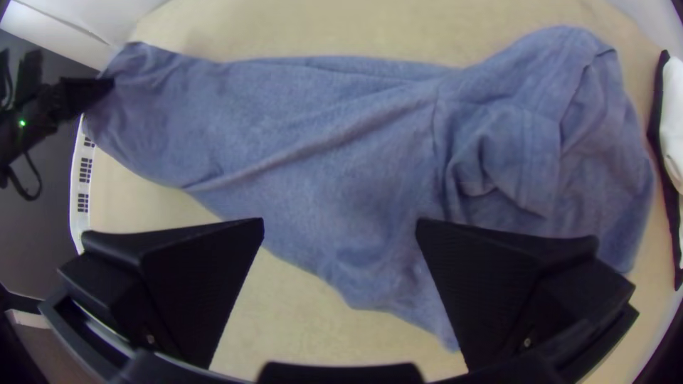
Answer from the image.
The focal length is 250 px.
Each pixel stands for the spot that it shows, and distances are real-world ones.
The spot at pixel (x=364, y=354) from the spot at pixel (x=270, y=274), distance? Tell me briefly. About 10.4 centimetres apart.
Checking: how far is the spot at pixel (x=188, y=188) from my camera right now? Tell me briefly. Looks like 20.4 centimetres.
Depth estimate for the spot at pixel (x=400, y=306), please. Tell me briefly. Around 14.2 centimetres.
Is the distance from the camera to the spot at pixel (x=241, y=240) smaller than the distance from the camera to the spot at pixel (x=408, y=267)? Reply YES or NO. YES.
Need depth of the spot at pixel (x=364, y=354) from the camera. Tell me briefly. 15.2 centimetres from the camera.
